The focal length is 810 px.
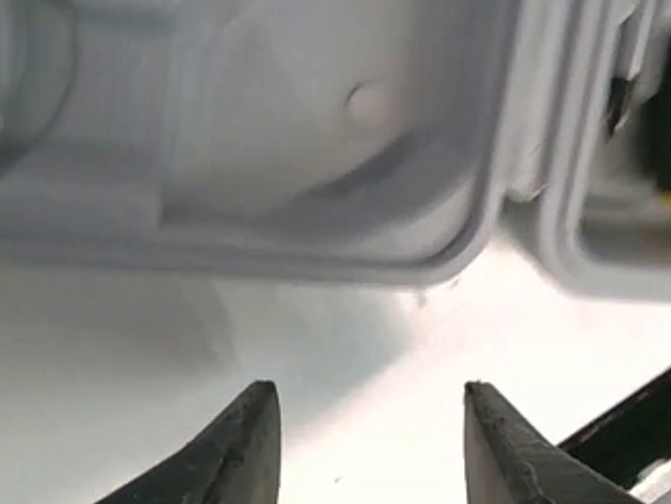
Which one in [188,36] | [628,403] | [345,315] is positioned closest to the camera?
[188,36]

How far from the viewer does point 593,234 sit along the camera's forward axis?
0.158 meters

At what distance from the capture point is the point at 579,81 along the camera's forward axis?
140 millimetres

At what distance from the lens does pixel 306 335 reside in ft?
0.521

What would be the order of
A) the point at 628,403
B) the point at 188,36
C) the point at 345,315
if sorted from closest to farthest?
the point at 188,36 → the point at 345,315 → the point at 628,403

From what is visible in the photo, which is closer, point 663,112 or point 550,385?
point 663,112

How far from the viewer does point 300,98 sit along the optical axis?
14.7 centimetres

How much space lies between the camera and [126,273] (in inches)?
5.74

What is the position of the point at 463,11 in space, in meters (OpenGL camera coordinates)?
(0.024, 0.044, -0.150)

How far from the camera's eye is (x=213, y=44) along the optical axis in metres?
0.141

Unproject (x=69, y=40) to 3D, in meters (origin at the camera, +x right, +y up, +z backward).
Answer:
(-0.043, 0.034, -0.134)

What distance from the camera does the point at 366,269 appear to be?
5.81 inches

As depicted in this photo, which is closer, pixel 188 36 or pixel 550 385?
pixel 188 36

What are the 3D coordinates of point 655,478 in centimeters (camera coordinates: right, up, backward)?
(8.1, -5.7, -19.6)

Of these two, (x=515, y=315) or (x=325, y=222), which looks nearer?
(x=325, y=222)

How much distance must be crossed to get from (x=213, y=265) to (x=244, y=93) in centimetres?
3.1

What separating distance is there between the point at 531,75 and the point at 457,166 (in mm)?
21

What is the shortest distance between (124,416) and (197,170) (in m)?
0.048

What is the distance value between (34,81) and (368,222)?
2.38 inches

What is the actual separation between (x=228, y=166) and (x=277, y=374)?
0.139 ft

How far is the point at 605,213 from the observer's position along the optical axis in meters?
0.164

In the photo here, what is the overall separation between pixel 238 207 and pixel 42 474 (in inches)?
2.43

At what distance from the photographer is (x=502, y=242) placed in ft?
0.547
